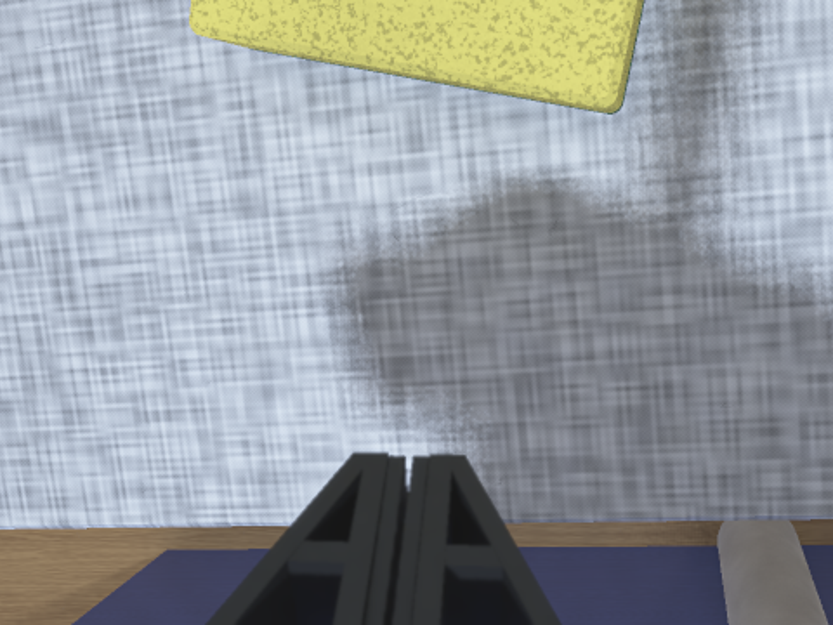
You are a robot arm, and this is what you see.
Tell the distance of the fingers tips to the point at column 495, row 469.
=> 14.6 cm
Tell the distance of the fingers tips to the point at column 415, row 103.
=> 15.5 cm
